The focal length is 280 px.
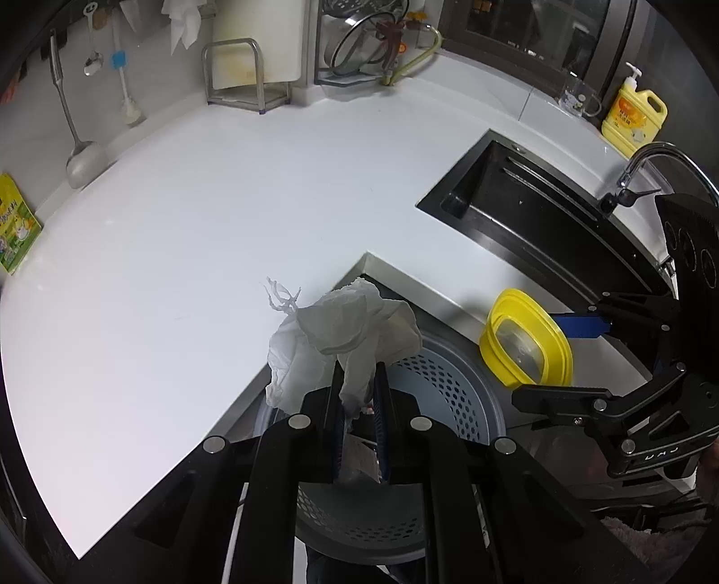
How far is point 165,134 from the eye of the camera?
0.389 m

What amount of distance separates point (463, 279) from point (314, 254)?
148 millimetres

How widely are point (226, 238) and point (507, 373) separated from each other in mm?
272

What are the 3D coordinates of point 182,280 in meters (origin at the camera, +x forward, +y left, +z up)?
(0.226, 0.172, 0.019)

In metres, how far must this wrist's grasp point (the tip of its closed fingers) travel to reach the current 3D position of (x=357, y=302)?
0.040

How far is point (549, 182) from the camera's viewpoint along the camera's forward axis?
46.8 cm

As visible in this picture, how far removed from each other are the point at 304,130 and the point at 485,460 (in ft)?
1.578

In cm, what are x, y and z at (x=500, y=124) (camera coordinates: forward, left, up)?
(52.2, -35.2, 44.1)

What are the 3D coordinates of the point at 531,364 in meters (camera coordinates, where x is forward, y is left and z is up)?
(0.156, -0.115, -0.043)

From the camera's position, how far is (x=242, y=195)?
11.55 inches

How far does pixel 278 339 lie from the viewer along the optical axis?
0.130 meters

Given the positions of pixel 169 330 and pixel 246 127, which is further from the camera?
pixel 246 127

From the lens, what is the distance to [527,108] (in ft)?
1.504

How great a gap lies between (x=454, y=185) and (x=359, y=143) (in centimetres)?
16.1

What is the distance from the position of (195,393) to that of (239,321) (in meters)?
0.072

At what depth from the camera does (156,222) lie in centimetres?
26.1

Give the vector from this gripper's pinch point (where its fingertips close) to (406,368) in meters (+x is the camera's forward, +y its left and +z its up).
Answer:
(0.235, -0.064, -0.058)

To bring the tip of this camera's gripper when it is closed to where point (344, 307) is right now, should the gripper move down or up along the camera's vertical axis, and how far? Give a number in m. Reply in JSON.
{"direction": "up", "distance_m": 0.032}

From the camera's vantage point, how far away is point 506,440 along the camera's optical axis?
0.066 m

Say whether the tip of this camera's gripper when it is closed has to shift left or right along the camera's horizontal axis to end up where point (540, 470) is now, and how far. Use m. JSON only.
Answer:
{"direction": "right", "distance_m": 0.049}

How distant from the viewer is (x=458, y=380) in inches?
12.05

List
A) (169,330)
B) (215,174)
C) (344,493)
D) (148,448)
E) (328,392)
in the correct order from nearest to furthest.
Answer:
(328,392) < (148,448) < (169,330) < (215,174) < (344,493)

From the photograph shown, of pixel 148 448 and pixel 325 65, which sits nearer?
pixel 148 448

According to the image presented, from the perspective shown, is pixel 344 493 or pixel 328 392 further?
pixel 344 493

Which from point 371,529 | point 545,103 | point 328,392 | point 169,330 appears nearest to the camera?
point 328,392

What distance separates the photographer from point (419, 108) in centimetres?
51.1

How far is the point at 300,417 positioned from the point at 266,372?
0.459 feet
